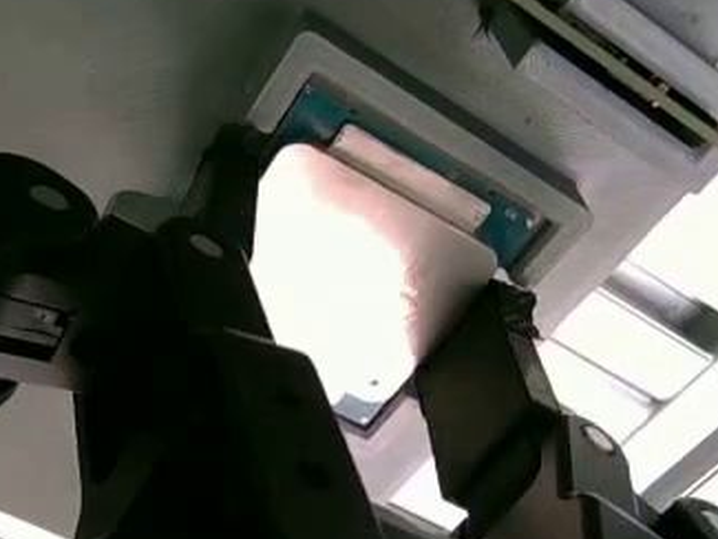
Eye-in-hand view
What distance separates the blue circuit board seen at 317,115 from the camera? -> 5.4 in
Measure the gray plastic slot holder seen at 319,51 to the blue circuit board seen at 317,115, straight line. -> 0.4 in
